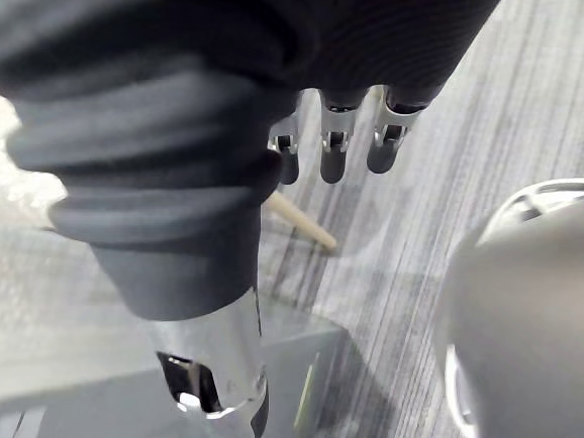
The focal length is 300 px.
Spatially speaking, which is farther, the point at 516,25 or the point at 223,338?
the point at 516,25

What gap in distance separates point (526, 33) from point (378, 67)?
760mm

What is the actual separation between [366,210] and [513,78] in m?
0.37

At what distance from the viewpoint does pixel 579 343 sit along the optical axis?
13.0 centimetres

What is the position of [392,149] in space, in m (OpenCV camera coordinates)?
(0.054, -0.037, 0.166)

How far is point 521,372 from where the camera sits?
0.16 meters

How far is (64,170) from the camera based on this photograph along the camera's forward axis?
50mm

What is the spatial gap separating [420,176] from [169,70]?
647 millimetres

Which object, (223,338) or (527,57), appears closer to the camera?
(223,338)

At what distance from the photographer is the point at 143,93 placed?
46 mm

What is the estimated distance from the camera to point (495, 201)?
1.828 feet

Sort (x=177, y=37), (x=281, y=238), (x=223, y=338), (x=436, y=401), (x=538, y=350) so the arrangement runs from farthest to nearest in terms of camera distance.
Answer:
(x=281, y=238) > (x=436, y=401) > (x=538, y=350) > (x=223, y=338) > (x=177, y=37)

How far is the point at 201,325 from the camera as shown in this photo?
0.203 ft

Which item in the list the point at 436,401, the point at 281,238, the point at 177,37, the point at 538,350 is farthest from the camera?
the point at 281,238

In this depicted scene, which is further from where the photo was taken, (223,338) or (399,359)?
(399,359)

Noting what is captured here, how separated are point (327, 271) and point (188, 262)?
0.61m

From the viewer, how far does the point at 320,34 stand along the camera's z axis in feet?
0.20

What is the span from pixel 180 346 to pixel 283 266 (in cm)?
64.4

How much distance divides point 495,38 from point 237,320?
80.6 centimetres

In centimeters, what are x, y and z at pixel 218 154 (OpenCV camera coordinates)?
(-1.2, -1.1, 5.2)

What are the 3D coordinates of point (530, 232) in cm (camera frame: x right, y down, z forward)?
(10.6, 0.6, 13.5)

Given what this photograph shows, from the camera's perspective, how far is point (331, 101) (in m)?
0.14

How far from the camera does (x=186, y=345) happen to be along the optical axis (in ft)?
0.20
